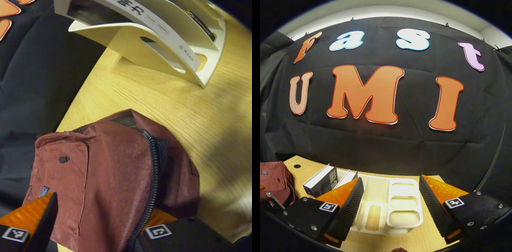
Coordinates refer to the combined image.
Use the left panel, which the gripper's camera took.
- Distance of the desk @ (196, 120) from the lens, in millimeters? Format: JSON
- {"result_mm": 203}
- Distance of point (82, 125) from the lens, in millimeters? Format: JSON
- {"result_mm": 457}
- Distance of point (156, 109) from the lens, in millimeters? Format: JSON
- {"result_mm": 267}
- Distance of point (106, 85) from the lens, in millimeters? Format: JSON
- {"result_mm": 439}
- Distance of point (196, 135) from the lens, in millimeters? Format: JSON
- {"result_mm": 196}
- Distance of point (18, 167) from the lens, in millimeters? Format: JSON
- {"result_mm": 557}
